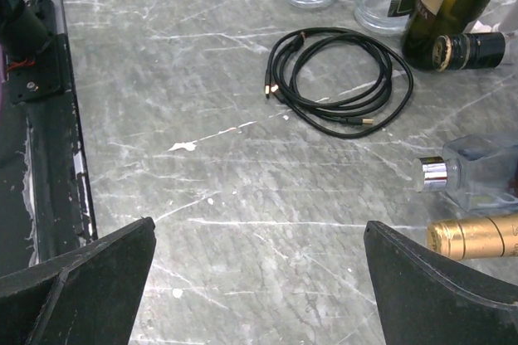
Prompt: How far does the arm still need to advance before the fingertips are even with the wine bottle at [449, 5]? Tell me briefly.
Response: 30.9 cm more.

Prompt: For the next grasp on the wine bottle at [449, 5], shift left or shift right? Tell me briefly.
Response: right

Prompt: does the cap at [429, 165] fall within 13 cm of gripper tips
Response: no

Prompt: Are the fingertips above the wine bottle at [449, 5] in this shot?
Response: No.

